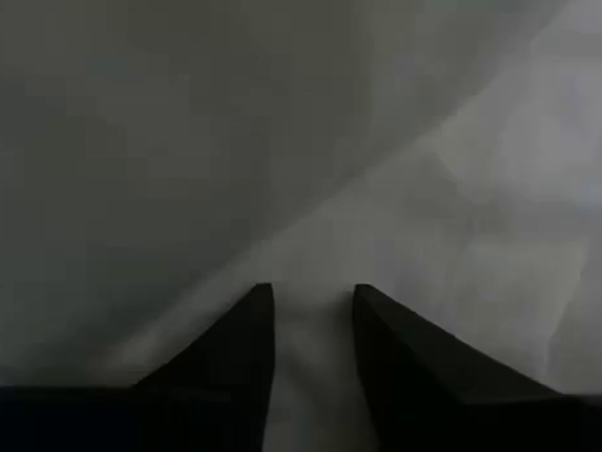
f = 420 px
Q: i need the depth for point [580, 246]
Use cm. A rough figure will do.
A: 12 centimeters
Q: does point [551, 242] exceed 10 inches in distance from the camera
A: Nope
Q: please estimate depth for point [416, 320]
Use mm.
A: 82 millimeters
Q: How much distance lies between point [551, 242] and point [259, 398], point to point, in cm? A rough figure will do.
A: 9 centimeters
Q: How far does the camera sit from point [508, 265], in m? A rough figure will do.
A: 0.12 meters
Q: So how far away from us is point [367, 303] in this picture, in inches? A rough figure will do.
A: 4 inches
